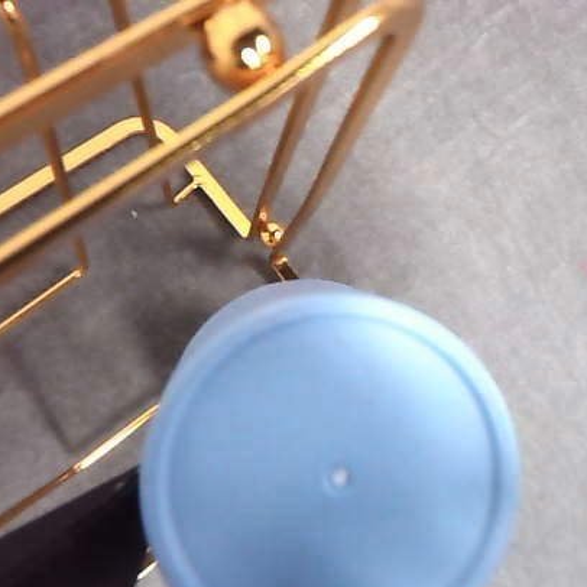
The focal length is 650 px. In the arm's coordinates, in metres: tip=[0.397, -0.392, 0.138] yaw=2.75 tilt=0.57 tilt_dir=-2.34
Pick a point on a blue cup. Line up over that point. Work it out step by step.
Blue cup: pixel (331, 466)
Spot straight below the gripper: (379, 480)
Offset right in the picture ≈ -0.015 m
Offset up in the picture ≈ 0.003 m
Picture right, in the arm's axes = (cos(yaw), sin(yaw)) = (cos(2.75), sin(2.75)) = (-0.924, 0.382)
Picture up, in the arm's axes = (-sin(yaw), cos(yaw)) = (-0.382, -0.924)
Move = offset right × picture right + offset up × picture up = -0.015 × (-0.924, 0.382) + 0.003 × (-0.382, -0.924) = (0.013, -0.009) m
Target = tip + move = (0.397, -0.392) + (0.013, -0.009) = (0.410, -0.401) m
Distance to move = √(0.013² + (-0.009)²) = 0.016 m
Lined up before moving (within 0.02 m)? 0.016 < 0.02, so yes
